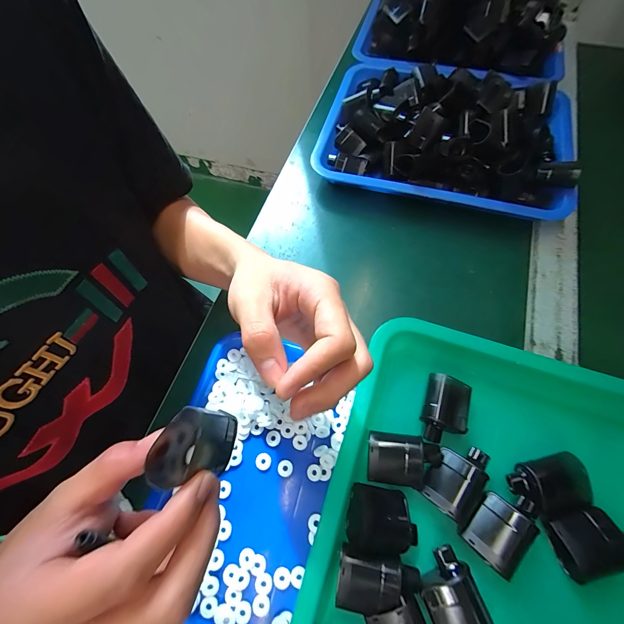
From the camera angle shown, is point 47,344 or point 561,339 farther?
point 561,339

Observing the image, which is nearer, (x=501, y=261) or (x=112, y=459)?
(x=112, y=459)

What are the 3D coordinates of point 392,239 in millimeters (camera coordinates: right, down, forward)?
(105, -95, 391)

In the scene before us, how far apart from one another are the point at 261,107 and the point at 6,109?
3.271ft

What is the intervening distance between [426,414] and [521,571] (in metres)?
0.126

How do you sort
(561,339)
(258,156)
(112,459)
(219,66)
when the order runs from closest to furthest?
(112,459) → (561,339) → (219,66) → (258,156)

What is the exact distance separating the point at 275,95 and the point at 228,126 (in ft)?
0.914

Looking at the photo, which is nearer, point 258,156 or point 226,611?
point 226,611

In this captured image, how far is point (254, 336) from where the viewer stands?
0.159m

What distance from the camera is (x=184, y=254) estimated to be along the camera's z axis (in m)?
0.295

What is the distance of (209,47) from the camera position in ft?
3.413

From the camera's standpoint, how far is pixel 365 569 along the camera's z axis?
8.32 inches

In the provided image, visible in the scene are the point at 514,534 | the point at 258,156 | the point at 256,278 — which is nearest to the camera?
the point at 256,278

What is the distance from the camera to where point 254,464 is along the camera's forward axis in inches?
11.03

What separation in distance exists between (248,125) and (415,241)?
1.159 m

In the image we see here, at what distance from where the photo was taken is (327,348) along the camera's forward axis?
157mm

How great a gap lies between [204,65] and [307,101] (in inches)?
16.99

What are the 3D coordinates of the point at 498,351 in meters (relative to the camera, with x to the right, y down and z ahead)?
(0.162, 0.034, 0.261)

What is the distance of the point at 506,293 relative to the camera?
0.348 meters

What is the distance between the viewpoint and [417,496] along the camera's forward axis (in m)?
0.236

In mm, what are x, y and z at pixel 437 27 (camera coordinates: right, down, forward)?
(205, -464, 491)

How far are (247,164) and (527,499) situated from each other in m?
1.471

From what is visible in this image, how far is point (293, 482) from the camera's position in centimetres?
27.3
